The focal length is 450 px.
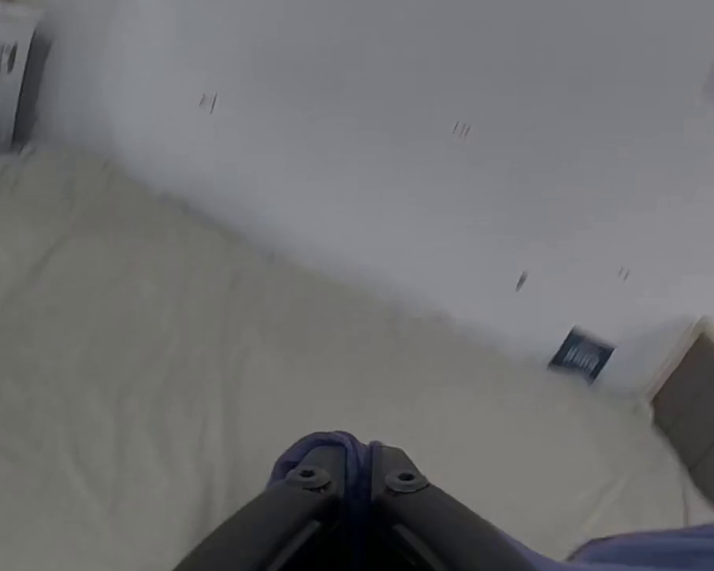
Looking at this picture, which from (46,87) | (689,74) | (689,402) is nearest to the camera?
(689,74)

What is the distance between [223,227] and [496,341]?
2.770ft

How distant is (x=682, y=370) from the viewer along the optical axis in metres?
1.088

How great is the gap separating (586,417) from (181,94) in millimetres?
1377

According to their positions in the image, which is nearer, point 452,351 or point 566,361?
point 452,351

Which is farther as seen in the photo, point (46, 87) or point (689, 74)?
point (46, 87)

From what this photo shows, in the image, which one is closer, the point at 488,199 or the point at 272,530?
the point at 272,530

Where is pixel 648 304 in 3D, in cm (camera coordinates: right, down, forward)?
(86.9, 7.1, 116.5)

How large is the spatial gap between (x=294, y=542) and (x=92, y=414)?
53.9cm

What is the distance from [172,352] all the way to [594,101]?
1099mm

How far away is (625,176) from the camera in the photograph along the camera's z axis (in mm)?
1035

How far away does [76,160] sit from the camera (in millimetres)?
1012

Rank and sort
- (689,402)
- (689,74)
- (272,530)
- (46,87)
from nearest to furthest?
(272,530), (689,74), (689,402), (46,87)

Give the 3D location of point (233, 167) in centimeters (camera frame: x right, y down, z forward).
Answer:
(-33.4, -31.5, 115.3)

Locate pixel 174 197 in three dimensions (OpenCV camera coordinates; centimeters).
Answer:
(-52.1, -24.5, 119.7)

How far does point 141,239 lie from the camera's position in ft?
2.871

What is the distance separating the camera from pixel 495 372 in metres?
1.071

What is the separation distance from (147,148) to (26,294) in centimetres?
71.4

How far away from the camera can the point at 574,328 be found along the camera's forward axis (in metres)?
1.221

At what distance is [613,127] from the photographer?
3.249 ft

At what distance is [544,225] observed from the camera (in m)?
1.117

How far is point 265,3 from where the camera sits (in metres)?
0.973

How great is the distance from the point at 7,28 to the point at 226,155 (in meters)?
0.741
